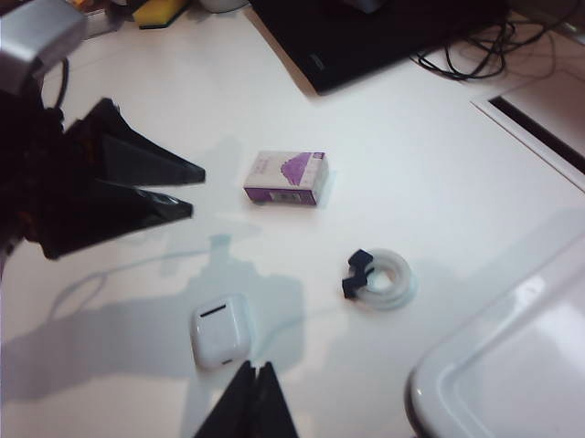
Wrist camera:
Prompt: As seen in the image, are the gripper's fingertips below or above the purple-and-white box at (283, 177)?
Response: below

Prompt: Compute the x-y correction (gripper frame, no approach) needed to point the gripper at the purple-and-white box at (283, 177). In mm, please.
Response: left by 11 / down by 99

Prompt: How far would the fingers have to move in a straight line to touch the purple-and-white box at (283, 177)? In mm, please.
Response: 325

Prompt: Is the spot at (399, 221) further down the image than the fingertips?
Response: no

